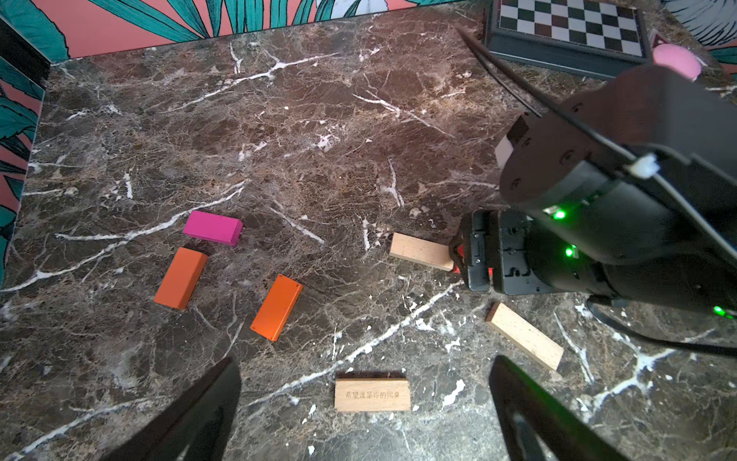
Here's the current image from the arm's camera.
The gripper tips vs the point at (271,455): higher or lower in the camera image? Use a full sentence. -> In the camera image, the gripper tips appear higher than the point at (271,455).
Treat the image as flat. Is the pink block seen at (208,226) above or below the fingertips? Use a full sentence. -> The pink block seen at (208,226) appears above the fingertips in the image.
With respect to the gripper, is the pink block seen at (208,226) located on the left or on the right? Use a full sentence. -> With the gripper as reference, the pink block seen at (208,226) sits to the left.
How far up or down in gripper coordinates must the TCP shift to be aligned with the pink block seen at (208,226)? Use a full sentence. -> For the arm to point straight at the pink block seen at (208,226), its up/down shift in the end effector's frame is 5.4 centimeters down.
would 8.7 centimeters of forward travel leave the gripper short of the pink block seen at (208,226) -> yep
